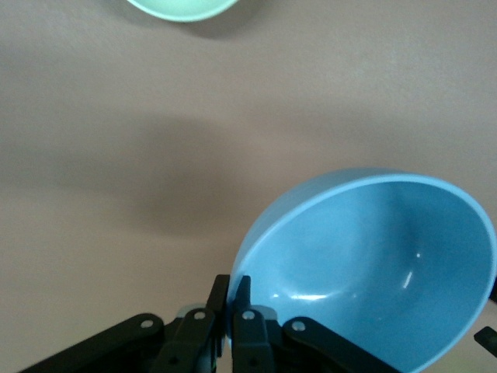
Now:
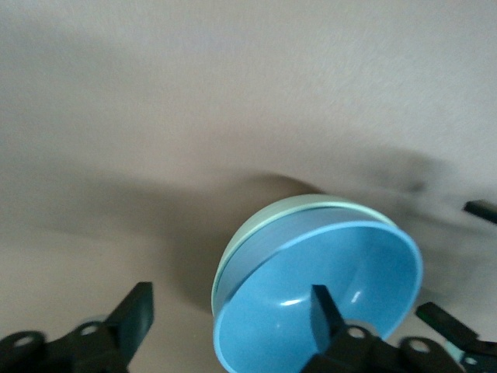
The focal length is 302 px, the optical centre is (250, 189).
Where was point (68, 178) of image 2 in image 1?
[214, 234]
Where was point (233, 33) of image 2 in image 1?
[299, 147]
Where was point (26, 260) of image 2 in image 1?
[191, 281]
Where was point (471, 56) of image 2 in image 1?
[437, 132]
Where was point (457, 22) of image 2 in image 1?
[425, 118]
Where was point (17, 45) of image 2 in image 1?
[190, 173]
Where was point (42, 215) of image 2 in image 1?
[200, 255]
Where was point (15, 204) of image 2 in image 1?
[186, 251]
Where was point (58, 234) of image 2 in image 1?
[209, 264]
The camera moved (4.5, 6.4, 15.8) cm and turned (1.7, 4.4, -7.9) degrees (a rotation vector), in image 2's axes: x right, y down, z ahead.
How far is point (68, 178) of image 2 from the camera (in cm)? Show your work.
In image 1: (214, 234)
Lens distortion: small
Without the rotation = (214, 234) rotated by (-1.7, -4.4, 7.9) degrees = (183, 237)
Shift in x = 183 − 68 = 115 px
Pixels from centre = 183 − 250 = -67 px
Depth = (focal length × move right − pixels from centre × move ahead) ÷ shift = (302 × 4.5 − (-67) × 15.8) ÷ 115 = (1359 − (-1058.6)) ÷ 115 = 2417.6 ÷ 115 = 21.0 cm
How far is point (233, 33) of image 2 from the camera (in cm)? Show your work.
In image 1: (299, 147)
Lens distortion: small
Without the rotation = (299, 147) rotated by (-1.7, -4.4, 7.9) degrees = (280, 162)
Shift in y = 162 − 33 = 129 px
Pixels from centre = 162 − 189 = -27 px
Depth = (focal length × move down − pixels from centre × move ahead) ÷ shift = (302 × 6.4 − (-27) × 15.8) ÷ 129 = (1932.8 − (-426.6)) ÷ 129 = 2359.4 ÷ 129 = 18.3 cm
